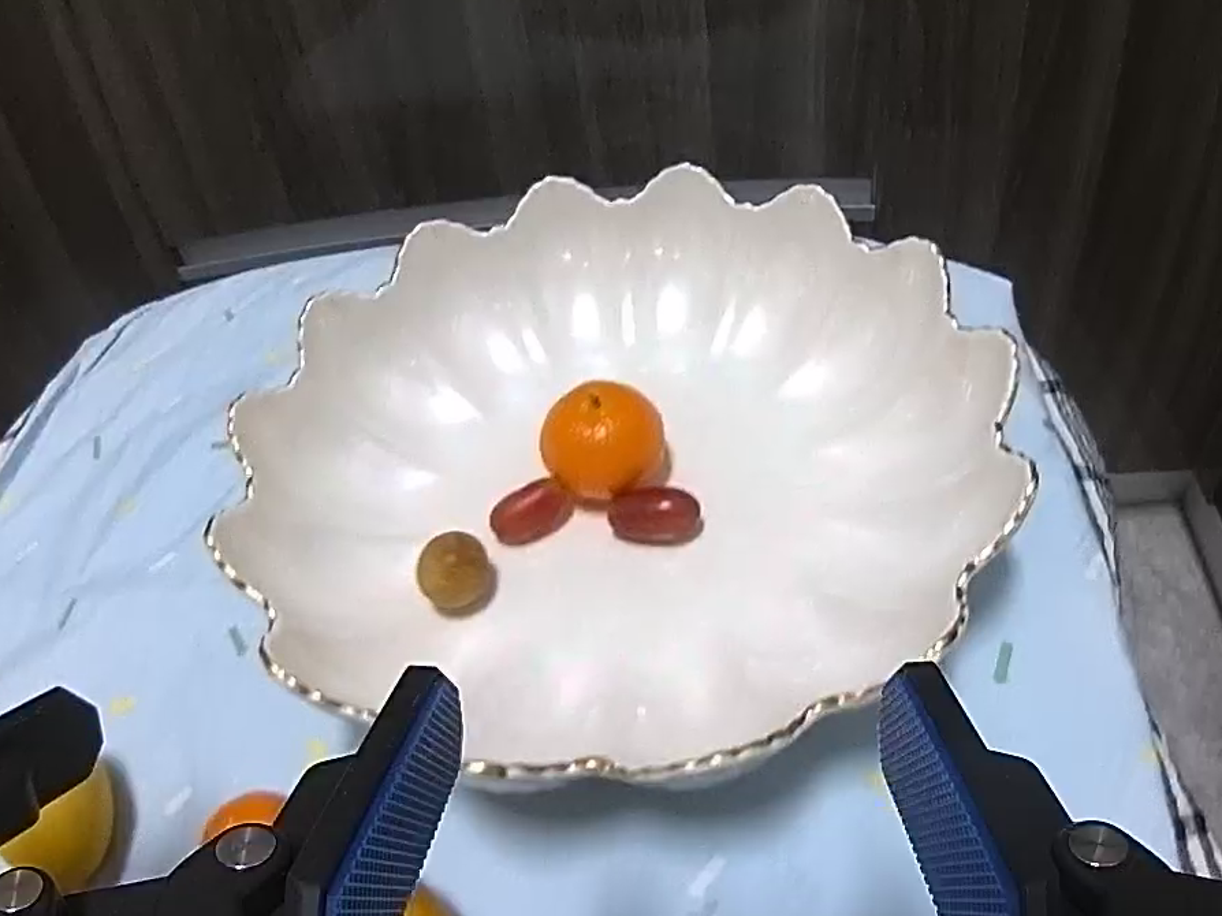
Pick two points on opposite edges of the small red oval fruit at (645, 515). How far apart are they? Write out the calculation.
Actual size ≈ 3.4 cm
Edges: (607, 515), (700, 515)
Apparent size = 700 - 607 = 93 px
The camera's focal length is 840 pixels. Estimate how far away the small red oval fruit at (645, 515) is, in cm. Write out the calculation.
Distance = focal length · actual size / apparent size = 840 · 3.4 / 93 = 30.7 cm
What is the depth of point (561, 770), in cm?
19.6
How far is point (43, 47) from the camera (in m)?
0.467
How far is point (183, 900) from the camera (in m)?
0.063
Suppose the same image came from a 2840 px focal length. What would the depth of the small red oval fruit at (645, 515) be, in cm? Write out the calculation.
Distance = focal length · actual size / apparent size = 2840 · 3.4 / 93 = 103.8 cm
